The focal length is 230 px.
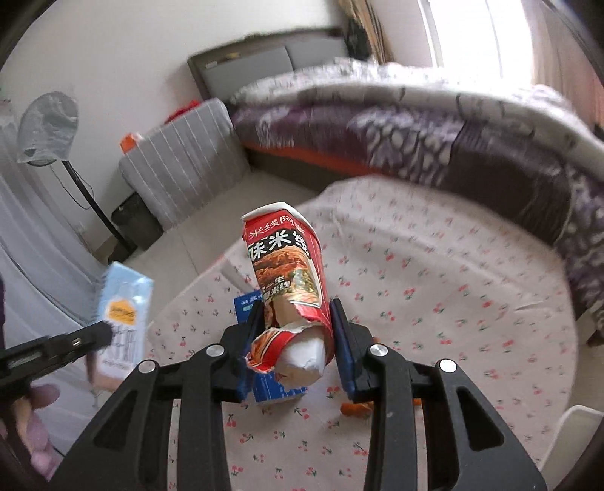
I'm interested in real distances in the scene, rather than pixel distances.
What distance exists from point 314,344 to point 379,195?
0.393 meters

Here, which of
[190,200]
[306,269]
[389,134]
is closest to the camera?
[306,269]

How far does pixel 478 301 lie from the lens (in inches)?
8.66

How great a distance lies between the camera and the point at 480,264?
0.814 feet

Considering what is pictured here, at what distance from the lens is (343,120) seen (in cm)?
57.8

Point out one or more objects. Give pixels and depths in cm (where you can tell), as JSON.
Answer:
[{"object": "blue box", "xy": [279, 389]}, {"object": "torn red noodle packet", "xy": [289, 287], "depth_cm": 9.9}, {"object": "cherry-print table", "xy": [434, 302], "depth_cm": 24.7}]

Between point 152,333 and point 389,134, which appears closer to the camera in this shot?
point 152,333

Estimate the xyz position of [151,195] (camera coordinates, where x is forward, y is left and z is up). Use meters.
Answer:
(1.049, 0.784, 0.292)

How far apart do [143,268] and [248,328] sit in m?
1.237

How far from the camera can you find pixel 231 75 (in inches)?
48.67

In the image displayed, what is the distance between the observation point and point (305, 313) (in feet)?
0.288

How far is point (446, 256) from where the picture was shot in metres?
0.276

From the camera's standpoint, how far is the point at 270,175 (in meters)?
1.252

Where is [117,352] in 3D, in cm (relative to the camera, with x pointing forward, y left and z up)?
(13.5, 14.9, -8.5)

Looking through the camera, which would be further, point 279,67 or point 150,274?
point 279,67

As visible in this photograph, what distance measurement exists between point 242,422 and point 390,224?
35.5cm

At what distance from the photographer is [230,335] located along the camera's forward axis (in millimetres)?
86

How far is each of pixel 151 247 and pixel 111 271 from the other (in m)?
1.189
